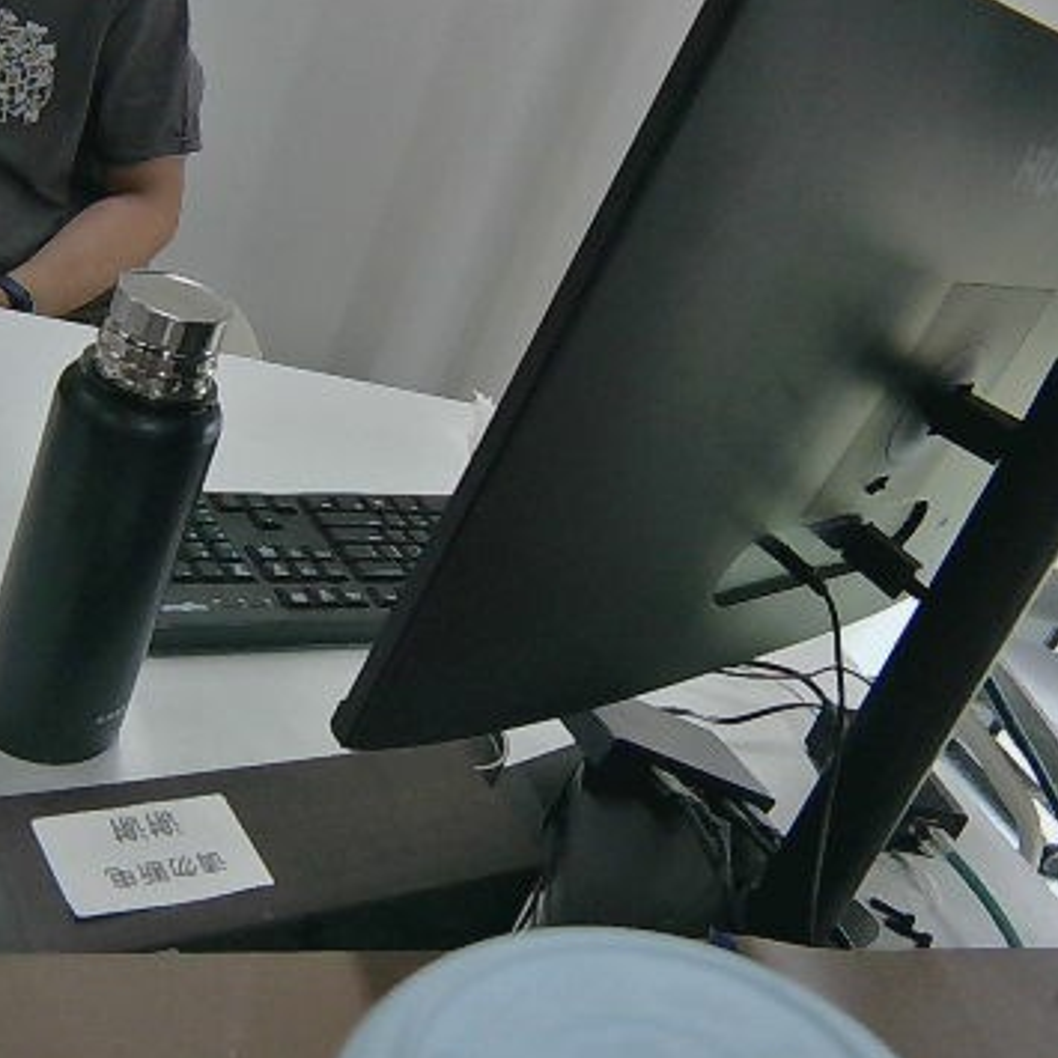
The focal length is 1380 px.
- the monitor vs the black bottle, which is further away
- The black bottle.
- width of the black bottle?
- ~6.6 cm.
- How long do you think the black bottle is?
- ~22.9 cm.
